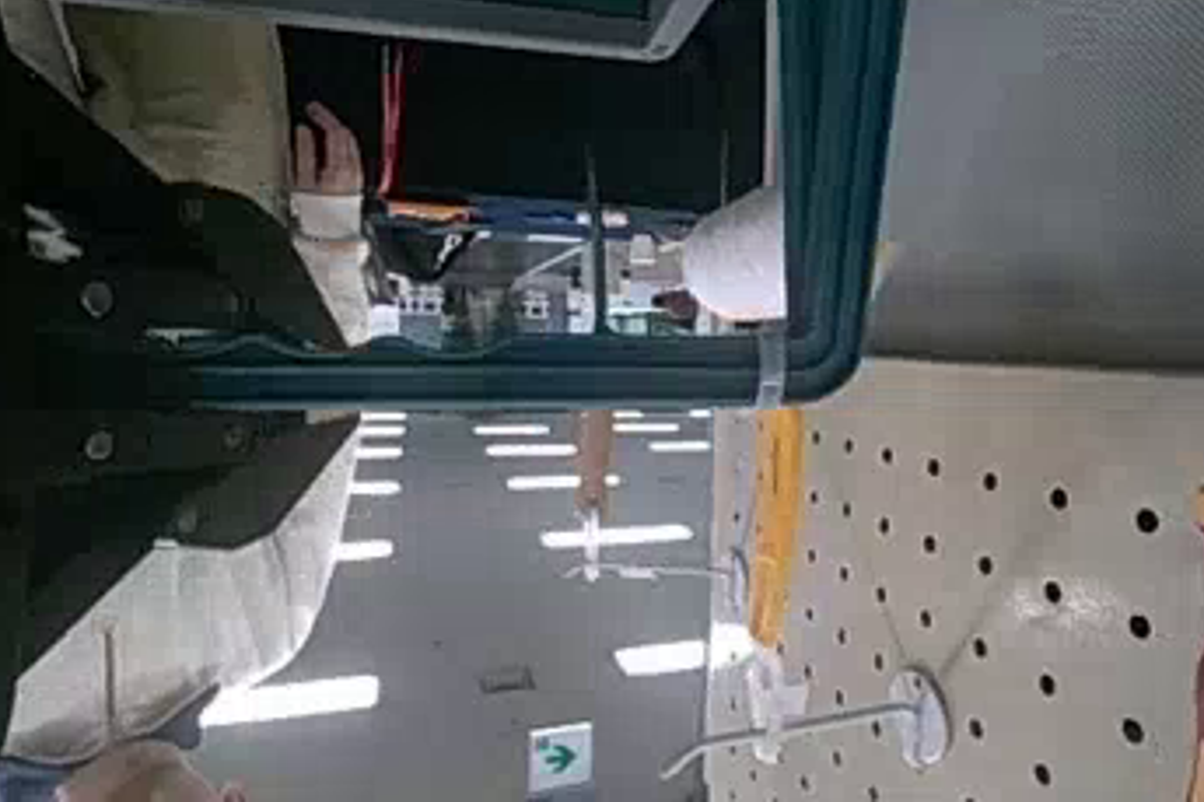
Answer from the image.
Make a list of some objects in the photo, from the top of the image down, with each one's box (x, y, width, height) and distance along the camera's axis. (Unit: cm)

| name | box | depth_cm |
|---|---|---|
| yellow plastic tool | [749, 410, 56, 238] | 26.0 |
| ceiling light | [616, 641, 91, 35] | 384.0 |
| metal pegboard hook | [662, 669, 290, 112] | 28.6 |
| ceiling light | [200, 676, 182, 52] | 324.7 |

